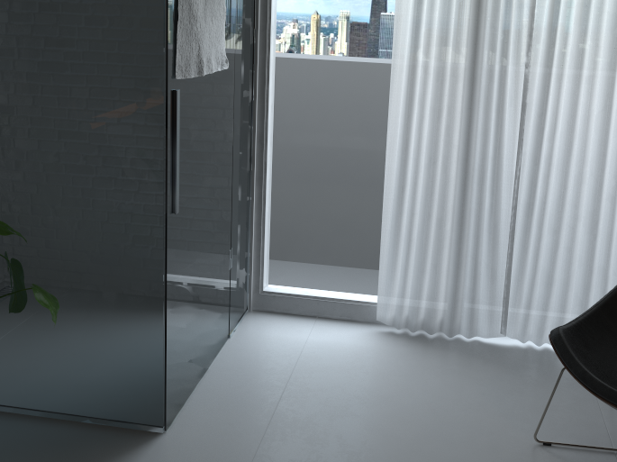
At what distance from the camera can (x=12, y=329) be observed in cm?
305

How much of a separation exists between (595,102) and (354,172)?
118 centimetres

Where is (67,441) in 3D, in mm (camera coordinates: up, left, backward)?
(-754, 868, -2967)

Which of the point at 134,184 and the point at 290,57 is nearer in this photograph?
the point at 134,184

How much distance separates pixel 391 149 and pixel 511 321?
1010 millimetres

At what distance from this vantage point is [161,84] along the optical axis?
8.74 feet

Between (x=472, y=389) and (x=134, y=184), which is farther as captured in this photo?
(x=472, y=389)

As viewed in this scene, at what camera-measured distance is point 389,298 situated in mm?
3921

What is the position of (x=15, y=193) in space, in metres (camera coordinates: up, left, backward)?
(0.14, 1.05, -2.88)

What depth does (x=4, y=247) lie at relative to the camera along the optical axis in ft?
9.69

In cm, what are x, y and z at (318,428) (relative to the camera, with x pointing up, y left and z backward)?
(-75, -4, -311)

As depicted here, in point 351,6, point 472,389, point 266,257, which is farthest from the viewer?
point 266,257

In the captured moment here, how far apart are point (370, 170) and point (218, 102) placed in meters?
0.96

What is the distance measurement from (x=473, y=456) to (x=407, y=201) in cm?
129

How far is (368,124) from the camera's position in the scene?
384cm

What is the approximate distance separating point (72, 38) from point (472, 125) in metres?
1.82

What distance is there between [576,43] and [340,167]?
1243 mm

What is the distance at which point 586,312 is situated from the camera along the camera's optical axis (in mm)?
3109

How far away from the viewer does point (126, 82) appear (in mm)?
2687

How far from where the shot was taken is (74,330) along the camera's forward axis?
2995 mm

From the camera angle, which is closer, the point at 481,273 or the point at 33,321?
the point at 33,321

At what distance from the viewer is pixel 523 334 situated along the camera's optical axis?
3846 millimetres

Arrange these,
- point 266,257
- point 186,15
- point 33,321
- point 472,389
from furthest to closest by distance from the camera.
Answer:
point 266,257 → point 472,389 → point 33,321 → point 186,15
